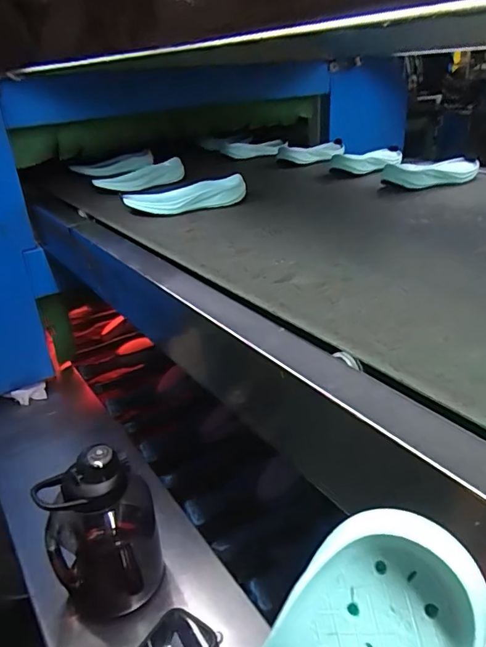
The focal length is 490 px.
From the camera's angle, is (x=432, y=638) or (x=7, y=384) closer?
(x=432, y=638)

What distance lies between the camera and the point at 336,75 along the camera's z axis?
3.959 ft

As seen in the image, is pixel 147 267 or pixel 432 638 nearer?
pixel 432 638

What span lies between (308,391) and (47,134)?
0.80m

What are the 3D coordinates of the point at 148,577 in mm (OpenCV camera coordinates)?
(-132, 354, 688)

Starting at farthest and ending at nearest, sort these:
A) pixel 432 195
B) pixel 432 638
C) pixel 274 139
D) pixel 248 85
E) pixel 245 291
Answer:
pixel 274 139
pixel 248 85
pixel 432 195
pixel 245 291
pixel 432 638

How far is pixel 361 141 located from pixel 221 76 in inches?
22.99

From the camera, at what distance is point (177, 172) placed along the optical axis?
43.04 inches

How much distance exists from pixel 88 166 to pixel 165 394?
0.60 metres

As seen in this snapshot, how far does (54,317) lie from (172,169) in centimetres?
54.1

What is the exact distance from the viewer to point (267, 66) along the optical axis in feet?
3.41

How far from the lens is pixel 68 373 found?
127.2 centimetres

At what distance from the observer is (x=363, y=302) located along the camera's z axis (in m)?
0.47

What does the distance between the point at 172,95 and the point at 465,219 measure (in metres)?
0.65

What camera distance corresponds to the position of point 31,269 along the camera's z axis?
1.10m

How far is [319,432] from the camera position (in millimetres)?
685

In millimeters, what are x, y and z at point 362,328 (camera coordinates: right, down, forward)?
(105, 5, 431)

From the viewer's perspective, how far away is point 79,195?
108.0 cm

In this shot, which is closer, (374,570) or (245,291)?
(374,570)

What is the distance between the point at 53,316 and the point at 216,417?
1.923ft

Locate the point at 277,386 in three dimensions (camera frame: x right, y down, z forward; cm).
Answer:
(4.6, 8.3, 65.7)

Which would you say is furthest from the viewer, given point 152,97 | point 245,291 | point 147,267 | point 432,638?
point 152,97

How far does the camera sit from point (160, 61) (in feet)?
3.13
